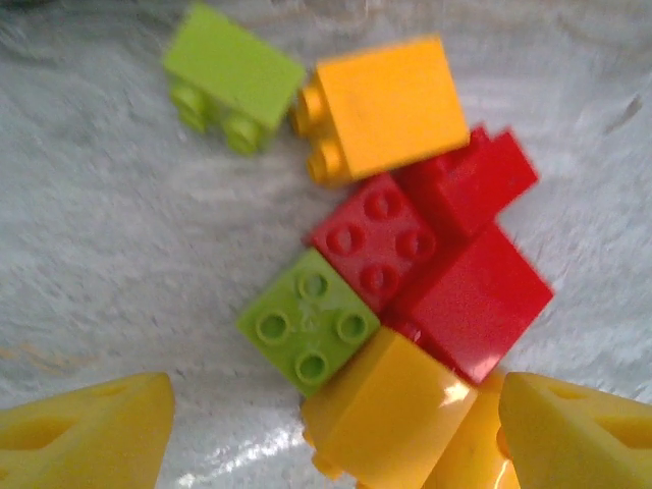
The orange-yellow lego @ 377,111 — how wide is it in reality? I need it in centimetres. 3.2 centimetres
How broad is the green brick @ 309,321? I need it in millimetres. 30 millimetres
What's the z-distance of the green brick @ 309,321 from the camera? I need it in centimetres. 11.5 centimetres
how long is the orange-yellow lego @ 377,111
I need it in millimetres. 48 millimetres
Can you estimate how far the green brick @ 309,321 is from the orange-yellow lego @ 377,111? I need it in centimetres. 6.2 centimetres
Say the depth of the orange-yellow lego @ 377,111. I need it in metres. 0.109 metres
